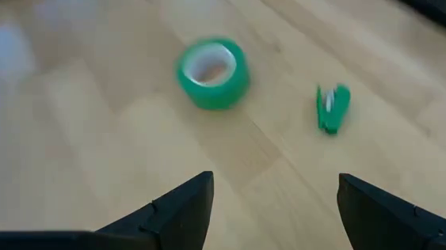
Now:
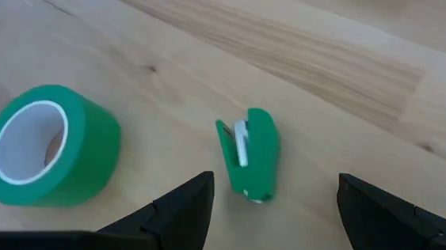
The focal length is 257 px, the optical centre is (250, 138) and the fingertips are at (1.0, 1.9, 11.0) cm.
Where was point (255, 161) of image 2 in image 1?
[335, 111]
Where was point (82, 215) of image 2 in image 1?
[216, 117]
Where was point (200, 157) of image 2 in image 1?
[295, 104]
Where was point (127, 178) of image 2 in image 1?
[248, 104]
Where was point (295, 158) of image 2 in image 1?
[354, 118]
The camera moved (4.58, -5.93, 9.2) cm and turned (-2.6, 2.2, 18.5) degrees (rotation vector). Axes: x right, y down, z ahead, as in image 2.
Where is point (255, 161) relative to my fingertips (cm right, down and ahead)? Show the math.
Match in image 1: (335, 111)
Lens distortion: small
With the camera's turn undone = (335, 111) rotated by (2.6, -2.2, -18.5) degrees = (310, 76)
Shift in y = 76 - 161 = -85 px
Pixels from centre = 76 - 138 = -62 px
Depth = (focal length * move down - pixels from centre * move ahead) / shift = (257 * (-5.93) - (-62) * 9.2) / (-85) = (-1524.01 - (-570.4)) / (-85) = -953.61 / (-85) = 11.2 cm
Right of the camera = (x - centre x) * depth / focal length = (255 - 250) * 11.2 / 257 = 0.2 cm
Down from the camera = (y - centre y) * depth / focal length = (161 - 138) * 11.2 / 257 = 1.0 cm
From the fingertips = (right, down, depth) - fingertips = (0.2, 1.0, 11.2) - (1.0, 1.9, 11.0) = (-0.8, -0.9, 0.2) cm
Between the fingers? maybe
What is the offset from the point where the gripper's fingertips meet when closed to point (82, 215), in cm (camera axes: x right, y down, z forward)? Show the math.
Match in image 1: (216, 117)
Lens distortion: small
With the camera's turn undone = (216, 117) rotated by (2.6, -2.2, -18.5) degrees = (199, 119)
Shift in x = 199 - 82 = 117 px
Pixels from centre = 199 - 250 = -51 px
Depth = (focal length * move right - pixels from centre * move ahead) / shift = (257 * 4.58 - (-51) * 9.2) / 117 = (1177.06 - (-469.2)) / 117 = 1646.26 / 117 = 14.1 cm
Right of the camera = (x - centre x) * depth / focal length = (82 - 250) * 14.1 / 257 = -9.2 cm
Down from the camera = (y - centre y) * depth / focal length = (215 - 138) * 14.1 / 257 = 4.2 cm
From the fingertips = (right, down, depth) - fingertips = (-9.2, 4.2, 14.1) - (1.0, 1.9, 11.0) = (-10.2, 2.3, 3.1) cm
Between the fingers? no
